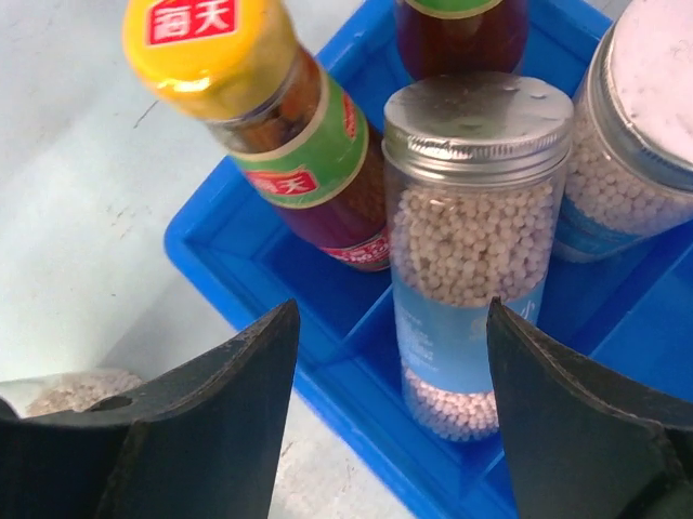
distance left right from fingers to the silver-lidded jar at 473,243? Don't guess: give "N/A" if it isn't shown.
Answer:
I need to move sideways to line up with the silver-lidded jar at 473,243, and the move is 1.0 inches right.
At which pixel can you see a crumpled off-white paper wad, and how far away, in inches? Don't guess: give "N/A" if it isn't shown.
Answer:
N/A
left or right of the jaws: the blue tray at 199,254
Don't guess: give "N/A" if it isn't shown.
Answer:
The blue tray at 199,254 lies to the gripper's left.
